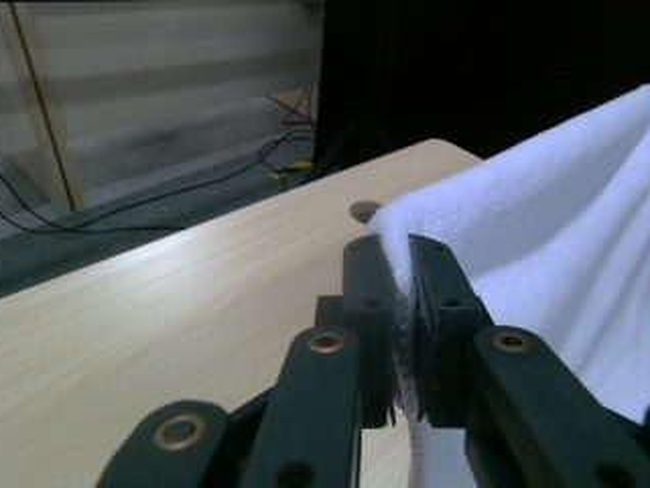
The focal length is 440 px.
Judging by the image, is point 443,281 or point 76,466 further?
point 76,466

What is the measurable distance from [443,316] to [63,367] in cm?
33.0

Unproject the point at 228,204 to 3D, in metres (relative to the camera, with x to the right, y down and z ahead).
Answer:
(-0.346, -0.143, 1.620)

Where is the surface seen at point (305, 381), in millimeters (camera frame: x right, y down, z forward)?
(-3, 19, 62)

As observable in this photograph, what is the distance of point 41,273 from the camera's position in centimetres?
125.8

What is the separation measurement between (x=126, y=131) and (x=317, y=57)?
0.84 m

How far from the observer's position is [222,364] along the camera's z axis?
33.6 cm

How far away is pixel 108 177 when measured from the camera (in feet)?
5.36

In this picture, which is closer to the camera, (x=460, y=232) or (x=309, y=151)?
(x=460, y=232)

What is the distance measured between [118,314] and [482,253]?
301 millimetres

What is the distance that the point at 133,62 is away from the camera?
53.71 inches

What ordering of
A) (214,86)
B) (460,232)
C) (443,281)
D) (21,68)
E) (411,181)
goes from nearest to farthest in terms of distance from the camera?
1. (443,281)
2. (460,232)
3. (411,181)
4. (21,68)
5. (214,86)

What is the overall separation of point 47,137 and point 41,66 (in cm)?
19.7

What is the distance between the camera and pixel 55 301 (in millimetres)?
366

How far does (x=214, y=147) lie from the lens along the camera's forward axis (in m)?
1.90

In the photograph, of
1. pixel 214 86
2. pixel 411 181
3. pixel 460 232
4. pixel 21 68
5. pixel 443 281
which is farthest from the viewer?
pixel 214 86

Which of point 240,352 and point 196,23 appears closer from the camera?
point 240,352

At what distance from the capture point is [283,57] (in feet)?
5.77

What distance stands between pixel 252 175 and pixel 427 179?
129.5cm

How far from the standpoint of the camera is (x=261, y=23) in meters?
1.60

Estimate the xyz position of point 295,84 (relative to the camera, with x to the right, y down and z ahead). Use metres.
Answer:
(-0.122, -0.675, 1.875)

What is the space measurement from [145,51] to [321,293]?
4.195ft

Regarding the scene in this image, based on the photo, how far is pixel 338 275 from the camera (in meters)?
0.42
